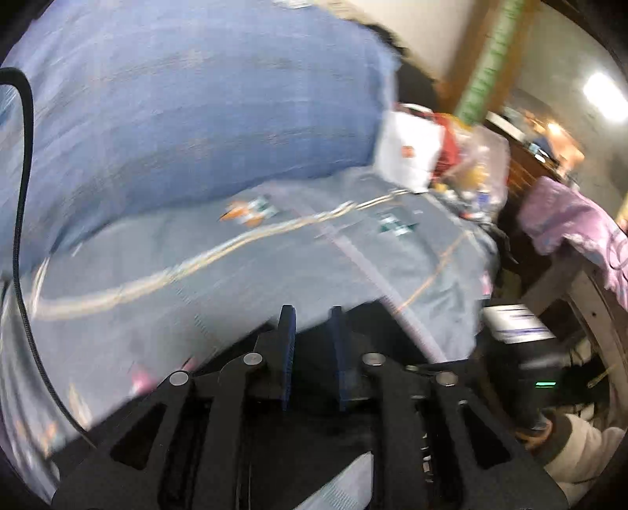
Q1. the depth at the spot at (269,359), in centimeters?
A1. 8.2 centimeters.

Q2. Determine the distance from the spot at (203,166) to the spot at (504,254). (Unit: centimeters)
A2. 108.0 centimeters.

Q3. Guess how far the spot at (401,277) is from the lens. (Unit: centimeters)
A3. 36.7 centimeters.

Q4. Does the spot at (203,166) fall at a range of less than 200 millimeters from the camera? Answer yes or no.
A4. No.

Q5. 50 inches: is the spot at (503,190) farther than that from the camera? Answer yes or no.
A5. No.

